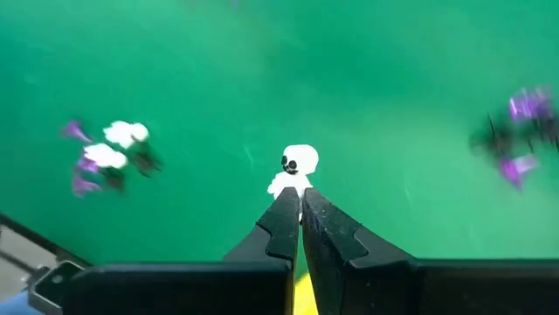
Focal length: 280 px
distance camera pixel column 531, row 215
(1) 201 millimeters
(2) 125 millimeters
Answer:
1
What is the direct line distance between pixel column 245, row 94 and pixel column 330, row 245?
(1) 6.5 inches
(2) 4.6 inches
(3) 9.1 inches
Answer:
1
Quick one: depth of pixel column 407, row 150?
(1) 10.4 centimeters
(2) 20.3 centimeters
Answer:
2
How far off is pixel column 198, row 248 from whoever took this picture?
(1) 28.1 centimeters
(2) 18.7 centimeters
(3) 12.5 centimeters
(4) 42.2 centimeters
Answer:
1
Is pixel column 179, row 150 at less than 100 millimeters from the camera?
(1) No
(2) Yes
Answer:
1
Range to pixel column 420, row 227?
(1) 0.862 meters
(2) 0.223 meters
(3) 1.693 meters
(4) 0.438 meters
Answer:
2
